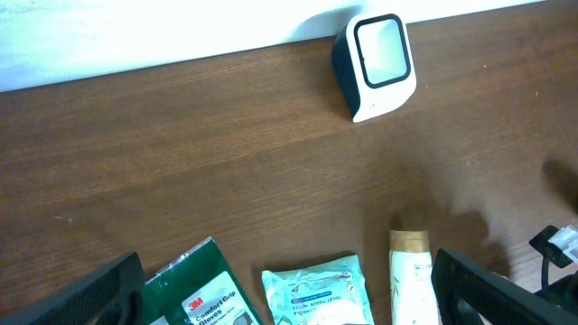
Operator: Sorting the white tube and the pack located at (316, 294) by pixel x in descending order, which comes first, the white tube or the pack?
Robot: The white tube.
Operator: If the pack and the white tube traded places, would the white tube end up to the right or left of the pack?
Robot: Left.
